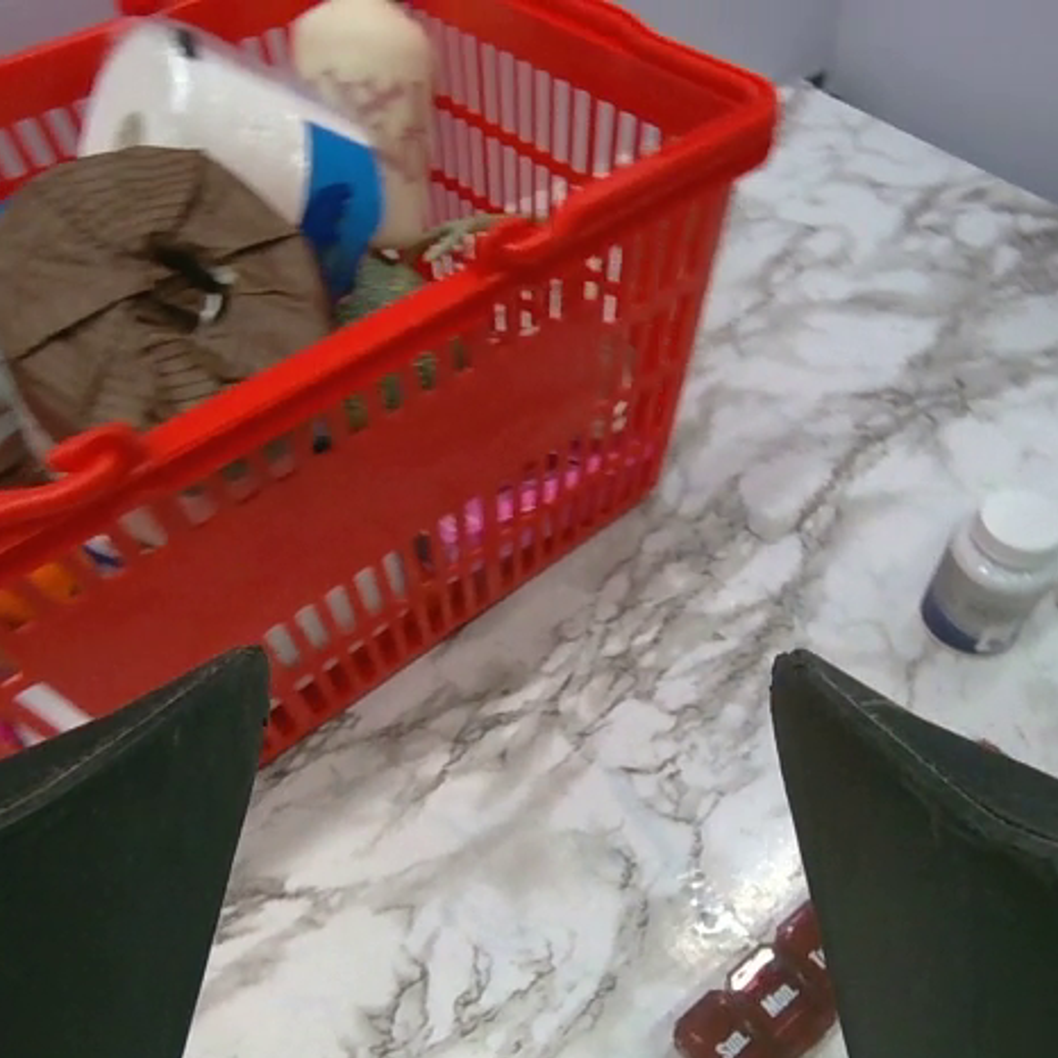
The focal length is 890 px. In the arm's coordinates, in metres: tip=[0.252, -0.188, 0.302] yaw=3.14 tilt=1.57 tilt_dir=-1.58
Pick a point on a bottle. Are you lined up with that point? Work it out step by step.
Bottle: at (995, 573)
Going straight down, the gripper lands at: (567, 1039)
Error right in the image: about 0.207 m
Error up in the image: about 0.178 m
Image right, in the arm's axes = (cos(yaw), sin(yaw)) = (cos(3.14), sin(3.14)) = (-1.000, 0.002)
Image up, in the arm's axes = (-sin(yaw), cos(yaw)) = (-0.002, -1.000)
Move = error right * image right + error up * image up = 0.207 * (-1.000, 0.002) + 0.178 * (-0.002, -1.000) = (-0.207, -0.178) m
Target = tip + move = (0.252, -0.188) + (-0.207, -0.178) = (0.045, -0.366) m
Distance to move = sqrt((-0.207)^2 + (-0.178)^2) = 0.273 m
Lined up (within 0.02 m)? 0.273 >= 0.02, so no
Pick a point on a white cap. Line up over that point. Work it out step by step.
White cap: at (1020, 532)
Going straight down, the gripper lands at: (567, 1039)
Error right in the image: about 0.214 m
Error up in the image: about 0.186 m
Image right, in the arm's axes = (cos(yaw), sin(yaw)) = (cos(3.14), sin(3.14)) = (-1.000, 0.002)
Image up, in the arm's axes = (-sin(yaw), cos(yaw)) = (-0.002, -1.000)
Move = error right * image right + error up * image up = 0.214 * (-1.000, 0.002) + 0.186 * (-0.002, -1.000) = (-0.214, -0.186) m
Target = tip + move = (0.252, -0.188) + (-0.214, -0.186) = (0.038, -0.374) m
Distance to move = sqrt((-0.214)^2 + (-0.186)^2) = 0.284 m
Lined up already (within 0.02 m)? 0.284 >= 0.02, so no
